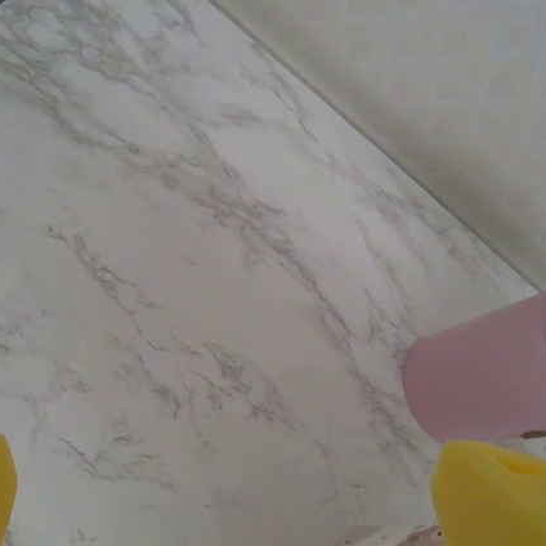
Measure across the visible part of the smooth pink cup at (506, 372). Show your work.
Real size ≈ 9.5 cm
Endpoints: (485, 315), (528, 431)
Size in pixels = √((528 − 485)² + (431 − 315)²) = 124 px
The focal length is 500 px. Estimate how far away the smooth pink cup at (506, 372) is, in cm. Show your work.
Depth = focal length × real size ÷ size in pixels = 500 × 9.5 ÷ 124 = 38.3 cm
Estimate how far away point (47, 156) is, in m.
0.371
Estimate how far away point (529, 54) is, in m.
0.459
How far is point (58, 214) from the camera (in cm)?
35.9
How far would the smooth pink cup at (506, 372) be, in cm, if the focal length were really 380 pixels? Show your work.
Depth = focal length × real size ÷ size in pixels = 380 × 9.5 ÷ 124 = 29.1 cm
